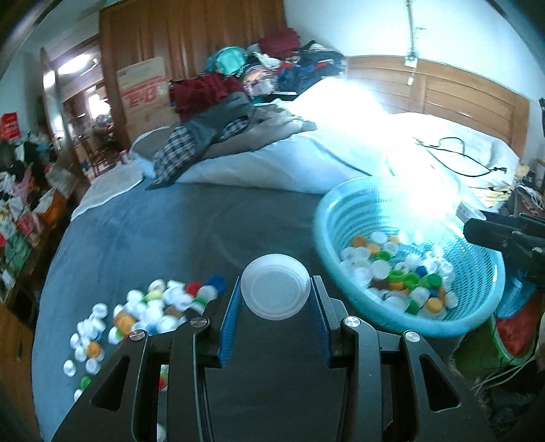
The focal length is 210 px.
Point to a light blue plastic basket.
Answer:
(477,306)

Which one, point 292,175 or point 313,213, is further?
point 292,175

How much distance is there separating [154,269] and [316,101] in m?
1.334

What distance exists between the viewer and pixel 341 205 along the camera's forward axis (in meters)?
0.371

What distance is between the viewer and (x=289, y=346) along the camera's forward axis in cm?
25.3

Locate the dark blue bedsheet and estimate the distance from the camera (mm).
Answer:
[170, 231], 485 mm

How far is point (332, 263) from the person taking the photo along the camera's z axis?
241 mm

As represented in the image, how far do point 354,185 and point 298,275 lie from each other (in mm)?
331

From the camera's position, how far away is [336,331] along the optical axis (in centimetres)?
7.4

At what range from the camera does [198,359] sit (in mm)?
64

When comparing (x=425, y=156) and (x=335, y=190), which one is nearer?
(x=335, y=190)

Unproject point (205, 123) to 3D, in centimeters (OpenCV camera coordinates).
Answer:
(-27.9, -44.7, 76.3)

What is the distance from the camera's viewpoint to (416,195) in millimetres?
381

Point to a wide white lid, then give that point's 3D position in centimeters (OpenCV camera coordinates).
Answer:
(275, 286), at (0.2, 3.1, 11.2)

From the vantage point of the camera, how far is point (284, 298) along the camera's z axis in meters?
0.109

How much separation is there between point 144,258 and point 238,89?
1538mm

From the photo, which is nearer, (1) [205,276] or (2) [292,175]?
(1) [205,276]

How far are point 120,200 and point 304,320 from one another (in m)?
0.794

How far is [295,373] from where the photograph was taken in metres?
0.220

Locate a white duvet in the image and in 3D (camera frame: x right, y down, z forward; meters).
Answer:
(340, 156), at (0.208, -0.227, 0.588)

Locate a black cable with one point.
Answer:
(457, 149)

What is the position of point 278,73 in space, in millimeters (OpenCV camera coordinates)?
(44, -1254, 1332)
